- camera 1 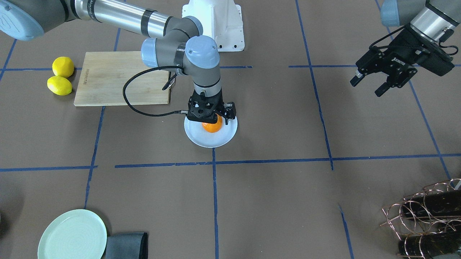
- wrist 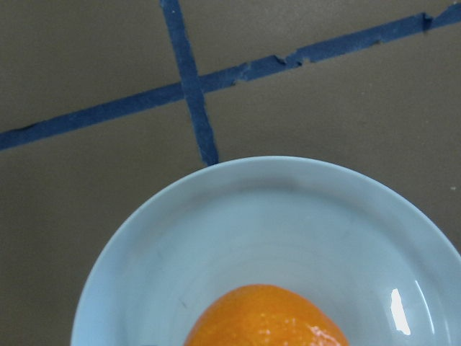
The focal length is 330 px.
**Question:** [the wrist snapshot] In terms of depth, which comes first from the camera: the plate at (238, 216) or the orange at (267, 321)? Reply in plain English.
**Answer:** Looks like the orange.

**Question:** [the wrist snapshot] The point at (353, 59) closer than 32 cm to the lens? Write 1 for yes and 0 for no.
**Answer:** 1

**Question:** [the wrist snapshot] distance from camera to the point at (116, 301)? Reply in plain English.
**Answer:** 16.5 cm, roughly.

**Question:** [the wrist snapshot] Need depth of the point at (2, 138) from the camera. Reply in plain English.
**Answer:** Maybe 18.5 cm.

